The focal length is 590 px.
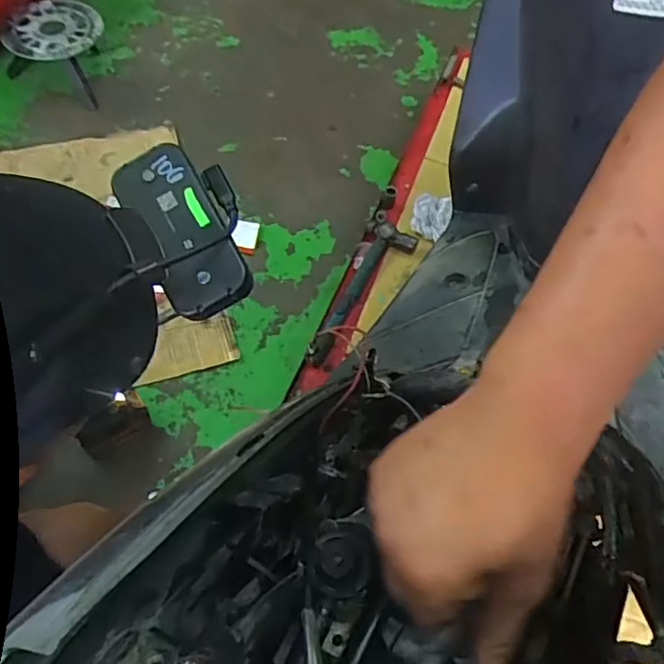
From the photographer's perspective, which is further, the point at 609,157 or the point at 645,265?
the point at 609,157

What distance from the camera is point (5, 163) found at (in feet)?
4.210

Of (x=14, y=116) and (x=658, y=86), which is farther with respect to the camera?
(x=14, y=116)

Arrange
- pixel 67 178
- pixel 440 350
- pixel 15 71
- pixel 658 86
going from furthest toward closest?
pixel 15 71, pixel 67 178, pixel 440 350, pixel 658 86

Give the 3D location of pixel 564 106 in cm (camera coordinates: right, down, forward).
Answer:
(24.0, -23.3, 61.8)

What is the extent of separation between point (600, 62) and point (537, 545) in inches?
20.28

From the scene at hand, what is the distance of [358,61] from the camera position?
1551mm

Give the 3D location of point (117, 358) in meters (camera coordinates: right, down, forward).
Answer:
(-0.114, 0.014, 0.314)

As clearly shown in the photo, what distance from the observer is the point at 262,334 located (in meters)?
1.121

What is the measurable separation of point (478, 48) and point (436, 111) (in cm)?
59.0

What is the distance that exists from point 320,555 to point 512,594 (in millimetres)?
111

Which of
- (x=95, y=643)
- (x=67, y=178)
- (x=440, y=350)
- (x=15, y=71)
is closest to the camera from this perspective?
(x=95, y=643)

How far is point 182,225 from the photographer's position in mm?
347

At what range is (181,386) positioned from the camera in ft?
3.483

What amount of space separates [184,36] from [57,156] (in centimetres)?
57.3

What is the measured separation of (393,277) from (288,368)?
265mm

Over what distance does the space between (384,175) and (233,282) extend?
1.091m

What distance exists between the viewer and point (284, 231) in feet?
4.188

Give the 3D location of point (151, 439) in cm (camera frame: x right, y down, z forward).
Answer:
(-30.7, 18.3, 100.5)

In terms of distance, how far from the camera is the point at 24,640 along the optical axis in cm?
21.1

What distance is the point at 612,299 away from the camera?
0.870 ft

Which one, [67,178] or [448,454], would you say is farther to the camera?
[67,178]

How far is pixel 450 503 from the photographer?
262mm
